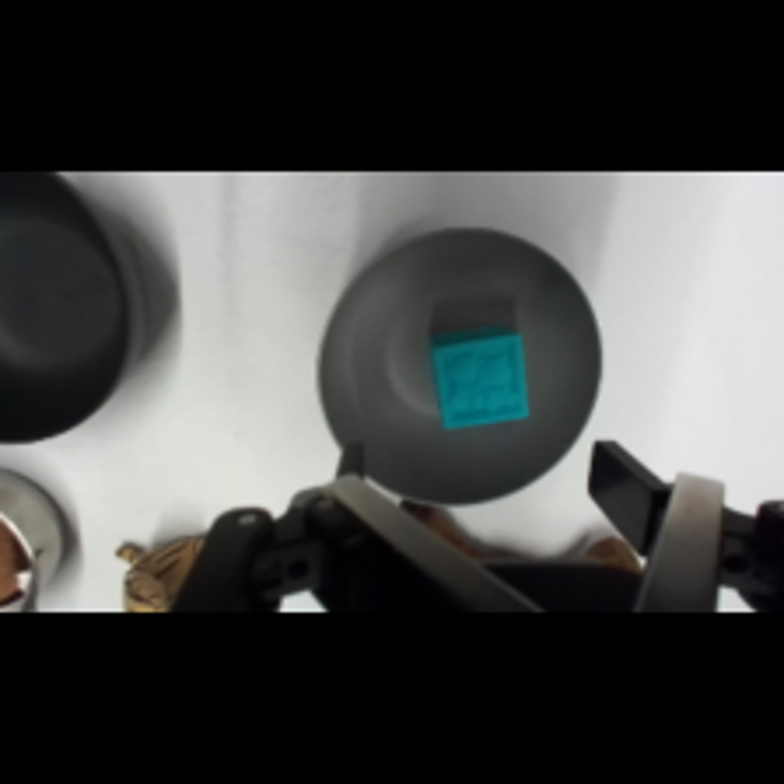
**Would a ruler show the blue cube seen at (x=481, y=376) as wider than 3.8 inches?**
nope

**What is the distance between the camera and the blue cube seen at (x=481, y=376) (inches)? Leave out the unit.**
11.0

